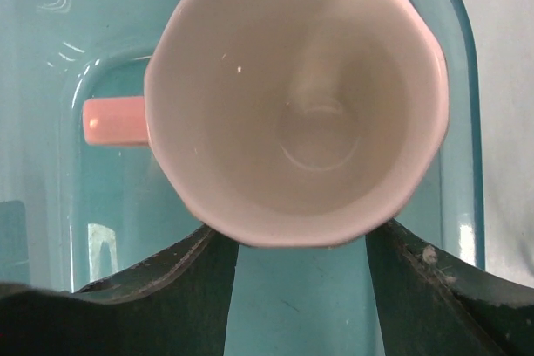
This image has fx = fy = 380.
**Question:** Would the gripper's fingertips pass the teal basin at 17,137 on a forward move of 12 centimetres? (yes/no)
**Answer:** Yes

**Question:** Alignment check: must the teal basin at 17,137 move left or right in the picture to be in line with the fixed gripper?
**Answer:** Right

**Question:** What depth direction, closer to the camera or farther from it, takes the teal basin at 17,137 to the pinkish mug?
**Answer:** Closer

